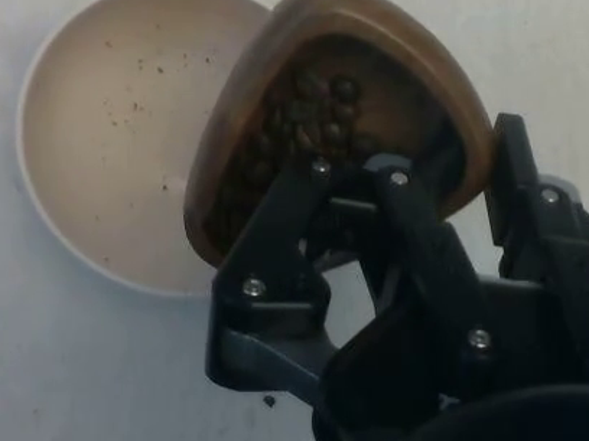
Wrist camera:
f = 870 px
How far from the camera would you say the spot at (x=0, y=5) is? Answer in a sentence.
Relative to the camera, the spot at (x=0, y=5) sits at a depth of 36.7 cm.

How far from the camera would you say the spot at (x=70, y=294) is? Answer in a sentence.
Relative to the camera, the spot at (x=70, y=294) sits at a depth of 40.6 cm.

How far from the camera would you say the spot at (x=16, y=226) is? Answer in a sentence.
Relative to the camera, the spot at (x=16, y=226) sits at a depth of 39.5 cm.

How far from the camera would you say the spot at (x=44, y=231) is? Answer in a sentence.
Relative to the camera, the spot at (x=44, y=231) sits at a depth of 39.6 cm.

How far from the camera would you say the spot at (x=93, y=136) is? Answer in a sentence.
Relative to the camera, the spot at (x=93, y=136) sits at a depth of 37.1 cm.

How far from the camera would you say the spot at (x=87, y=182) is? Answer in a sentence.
Relative to the camera, the spot at (x=87, y=182) sits at a depth of 36.7 cm.

